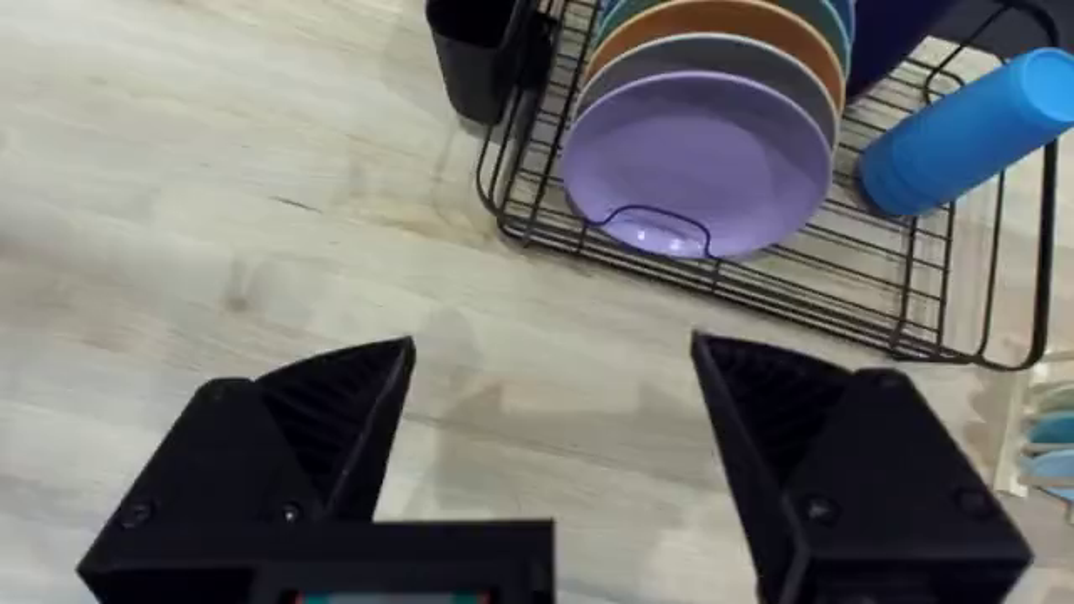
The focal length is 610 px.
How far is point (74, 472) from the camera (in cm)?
40.6
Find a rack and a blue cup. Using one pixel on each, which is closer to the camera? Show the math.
Rack: pixel (757, 267), depth ≈ 50.4 cm
Blue cup: pixel (964, 136), depth ≈ 42.1 cm
Compare the depths: 42.1 < 50.4
Closer to the camera: blue cup
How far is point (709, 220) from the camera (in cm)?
45.7
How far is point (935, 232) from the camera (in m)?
0.529
